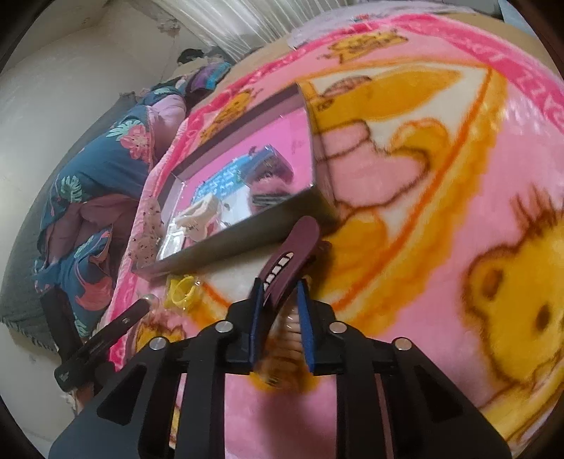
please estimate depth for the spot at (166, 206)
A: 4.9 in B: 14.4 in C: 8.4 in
B
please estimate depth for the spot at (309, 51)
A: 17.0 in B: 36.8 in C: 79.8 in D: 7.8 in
A
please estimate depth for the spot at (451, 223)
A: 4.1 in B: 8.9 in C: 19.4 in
A
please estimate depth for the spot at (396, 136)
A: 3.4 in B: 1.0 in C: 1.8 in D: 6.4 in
D
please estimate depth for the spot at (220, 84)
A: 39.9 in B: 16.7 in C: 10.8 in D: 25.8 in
A
